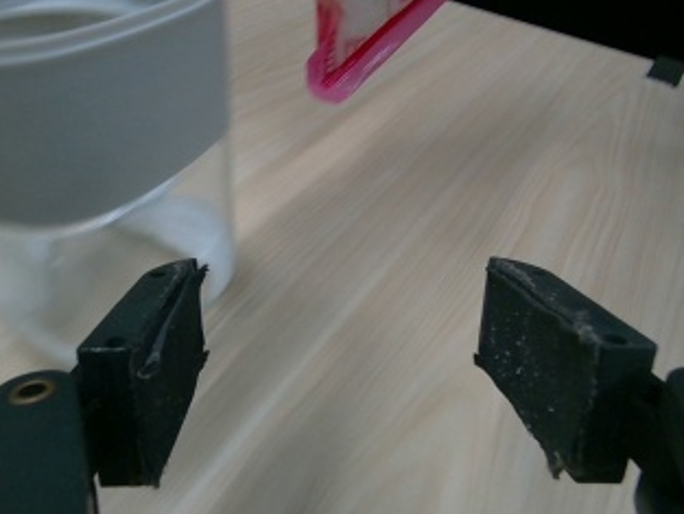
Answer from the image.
Out of the point at (x=256, y=388) and the jar seen at (x=64, y=136), which one is the farther away?
point at (x=256, y=388)
depth of the point at (x=376, y=178) relative to the point at (x=543, y=475), how much more
(Unit: millimetres) Digits only.
89
How far does the point at (x=381, y=136) lie from the point of view of this shot in millimetres? Digits only.
260
hey which is further back, the point at (x=512, y=486) or the point at (x=588, y=88)
point at (x=588, y=88)
Distance of the point at (x=407, y=421) from camera < 230 millimeters? True or false?
true
Could you tell me how far apart the point at (x=543, y=475) and the jar seen at (x=64, y=136) really are in millimetres? Digits only.
153
